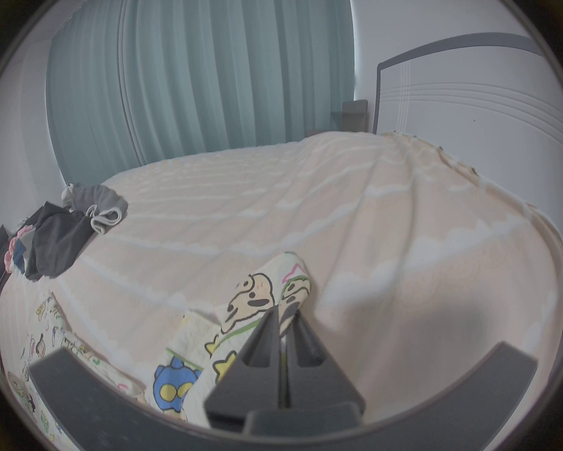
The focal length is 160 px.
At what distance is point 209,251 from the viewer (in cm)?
19.0

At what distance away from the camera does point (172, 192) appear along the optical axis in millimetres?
382

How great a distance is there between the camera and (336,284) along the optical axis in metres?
0.094

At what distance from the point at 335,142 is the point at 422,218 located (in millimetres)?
282

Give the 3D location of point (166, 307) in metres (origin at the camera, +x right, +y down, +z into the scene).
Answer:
(-0.115, 0.083, 0.126)

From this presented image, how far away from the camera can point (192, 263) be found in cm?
17.6

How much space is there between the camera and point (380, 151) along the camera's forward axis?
212 mm

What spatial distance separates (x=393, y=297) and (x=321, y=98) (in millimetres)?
1331

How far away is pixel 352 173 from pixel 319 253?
0.378 feet

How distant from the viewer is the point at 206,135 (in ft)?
3.292

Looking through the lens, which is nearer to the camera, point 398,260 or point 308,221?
point 398,260

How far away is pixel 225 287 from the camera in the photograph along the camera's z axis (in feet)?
0.463

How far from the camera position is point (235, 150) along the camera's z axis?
776 mm

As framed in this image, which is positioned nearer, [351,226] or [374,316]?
[374,316]

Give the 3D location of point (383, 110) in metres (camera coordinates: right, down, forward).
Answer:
(0.513, -0.567, 0.594)

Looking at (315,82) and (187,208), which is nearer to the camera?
(187,208)

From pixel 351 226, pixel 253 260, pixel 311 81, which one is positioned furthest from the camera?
pixel 311 81

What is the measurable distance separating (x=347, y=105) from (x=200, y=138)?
1.095m

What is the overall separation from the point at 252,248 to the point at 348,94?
1.329 m

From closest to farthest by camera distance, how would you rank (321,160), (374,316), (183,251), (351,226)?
(374,316) → (351,226) → (183,251) → (321,160)

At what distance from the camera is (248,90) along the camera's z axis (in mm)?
847

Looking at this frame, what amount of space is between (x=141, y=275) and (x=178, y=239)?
7.6 cm

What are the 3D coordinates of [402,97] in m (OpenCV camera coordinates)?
(0.501, -0.520, 0.433)
